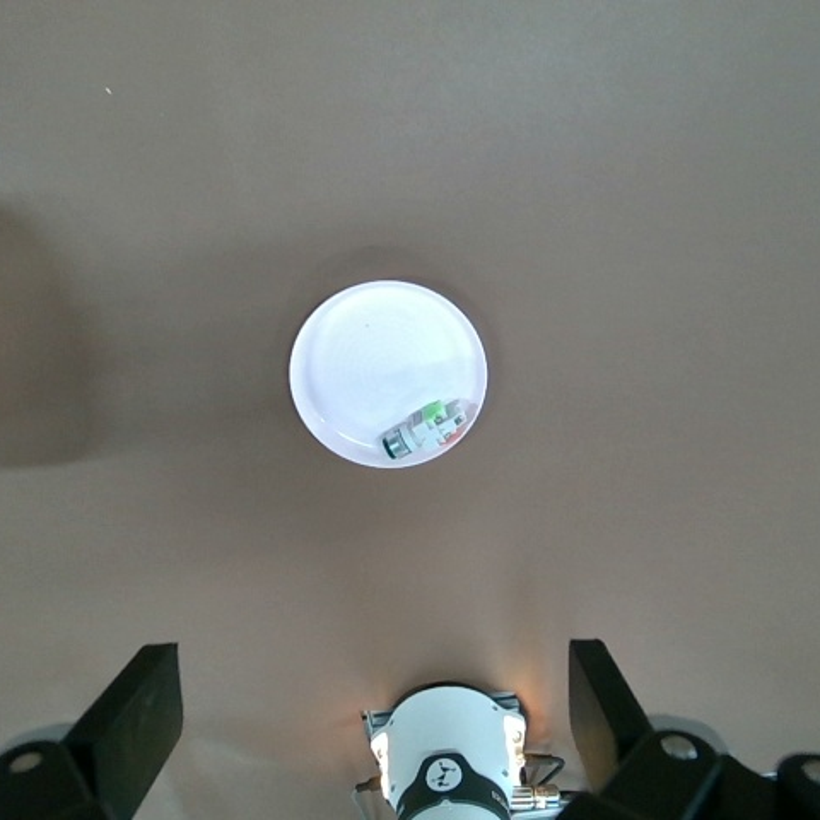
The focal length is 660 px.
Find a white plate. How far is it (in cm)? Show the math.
Location: (386, 349)
Opposite edges: (289, 374), (486, 374)
Size in the image = 486 - 289 = 197 px
True size ≈ 18.4 cm
Depth = focal length × true size / size in the image = 660 × 18.4 / 197 = 61.6 cm
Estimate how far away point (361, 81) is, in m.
0.539
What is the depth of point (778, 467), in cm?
67.8
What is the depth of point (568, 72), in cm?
53.9
